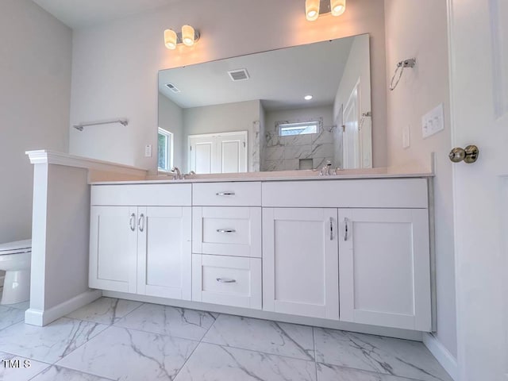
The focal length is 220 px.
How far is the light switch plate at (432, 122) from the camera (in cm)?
102.2
